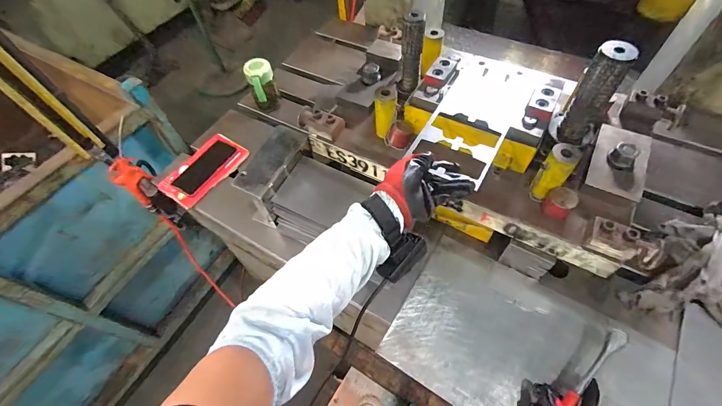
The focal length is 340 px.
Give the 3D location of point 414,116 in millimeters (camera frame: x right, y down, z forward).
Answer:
(100, -162, 631)

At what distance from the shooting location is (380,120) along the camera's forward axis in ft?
2.046

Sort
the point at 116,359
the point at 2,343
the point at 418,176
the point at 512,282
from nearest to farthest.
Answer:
1. the point at 418,176
2. the point at 512,282
3. the point at 2,343
4. the point at 116,359

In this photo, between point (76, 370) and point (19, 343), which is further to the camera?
point (76, 370)

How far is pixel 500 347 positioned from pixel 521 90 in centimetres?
43.6

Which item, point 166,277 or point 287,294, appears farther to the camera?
point 166,277

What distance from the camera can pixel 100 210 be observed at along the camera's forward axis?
3.337ft

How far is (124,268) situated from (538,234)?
1274mm

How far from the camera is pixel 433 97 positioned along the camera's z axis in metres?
0.592

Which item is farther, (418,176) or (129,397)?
(129,397)

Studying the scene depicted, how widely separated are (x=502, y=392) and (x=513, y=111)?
451 millimetres

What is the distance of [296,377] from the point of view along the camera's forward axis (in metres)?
0.330

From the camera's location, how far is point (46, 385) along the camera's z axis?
1.091 meters

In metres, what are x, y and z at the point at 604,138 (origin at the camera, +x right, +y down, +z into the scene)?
(0.429, -0.113, 0.596)

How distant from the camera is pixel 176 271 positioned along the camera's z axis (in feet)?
4.653

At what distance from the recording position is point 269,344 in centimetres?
30.3

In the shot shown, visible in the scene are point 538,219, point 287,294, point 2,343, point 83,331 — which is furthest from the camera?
point 83,331

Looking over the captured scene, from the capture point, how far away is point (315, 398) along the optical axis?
126.0 centimetres

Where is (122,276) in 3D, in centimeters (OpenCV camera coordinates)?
(-82.1, 25.1, 116.2)

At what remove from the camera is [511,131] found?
0.547m

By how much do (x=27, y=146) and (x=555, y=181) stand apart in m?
2.188

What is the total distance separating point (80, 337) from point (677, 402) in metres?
1.551

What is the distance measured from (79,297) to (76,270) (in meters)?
0.105
